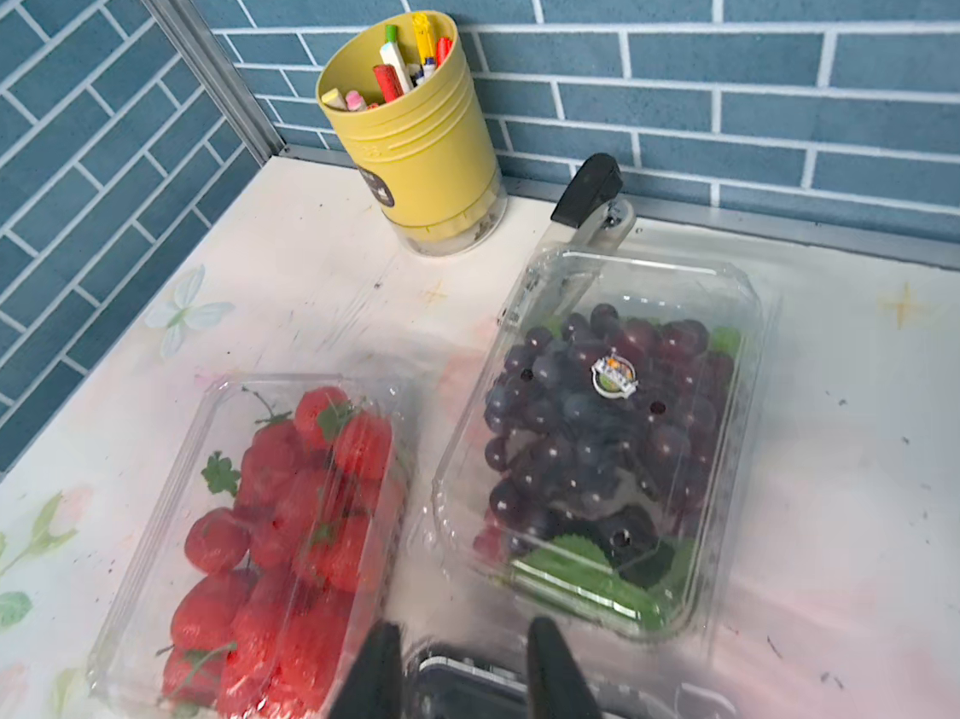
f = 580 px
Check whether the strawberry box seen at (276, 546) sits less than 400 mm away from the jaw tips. Yep
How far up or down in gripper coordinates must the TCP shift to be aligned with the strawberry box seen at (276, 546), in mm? down 191
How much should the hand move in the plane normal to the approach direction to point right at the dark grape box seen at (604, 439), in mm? right 79; down 99
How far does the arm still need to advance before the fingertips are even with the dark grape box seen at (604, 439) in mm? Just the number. 178
